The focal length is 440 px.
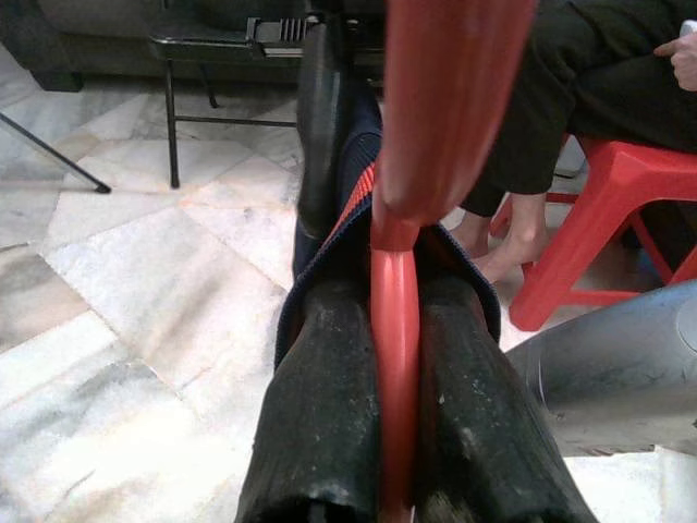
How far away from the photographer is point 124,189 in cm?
117.0

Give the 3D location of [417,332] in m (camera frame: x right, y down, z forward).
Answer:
(0.011, 0.011, 0.069)

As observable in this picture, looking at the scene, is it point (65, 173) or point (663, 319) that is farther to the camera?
point (65, 173)

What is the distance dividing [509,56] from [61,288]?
3.659ft

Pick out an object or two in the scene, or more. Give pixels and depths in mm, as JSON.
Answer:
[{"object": "red stool", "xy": [595, 233], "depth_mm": 760}]

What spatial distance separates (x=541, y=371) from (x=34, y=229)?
1.192 meters

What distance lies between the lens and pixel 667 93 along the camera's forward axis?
0.629m

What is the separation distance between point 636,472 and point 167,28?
131.9 centimetres

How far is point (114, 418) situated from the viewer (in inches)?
30.81

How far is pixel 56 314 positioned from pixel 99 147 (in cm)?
58.8

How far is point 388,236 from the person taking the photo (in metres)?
0.069

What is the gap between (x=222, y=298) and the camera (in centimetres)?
96.8

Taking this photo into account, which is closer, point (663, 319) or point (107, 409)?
point (663, 319)

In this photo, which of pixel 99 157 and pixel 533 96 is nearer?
pixel 533 96

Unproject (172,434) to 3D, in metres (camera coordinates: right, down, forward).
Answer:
(-0.317, 0.304, 0.777)

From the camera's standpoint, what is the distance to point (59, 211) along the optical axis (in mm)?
1102

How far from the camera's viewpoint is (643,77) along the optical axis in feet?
2.078

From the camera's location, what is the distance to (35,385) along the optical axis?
81.4 cm
